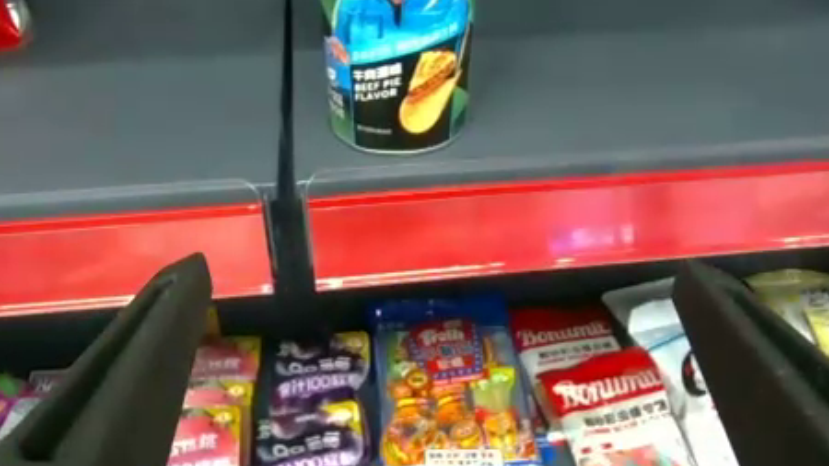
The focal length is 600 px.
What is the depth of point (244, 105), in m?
0.293
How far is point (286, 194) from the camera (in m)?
0.255
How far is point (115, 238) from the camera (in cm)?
23.6
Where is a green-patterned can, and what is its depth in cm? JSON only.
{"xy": [398, 6], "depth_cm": 21.8}
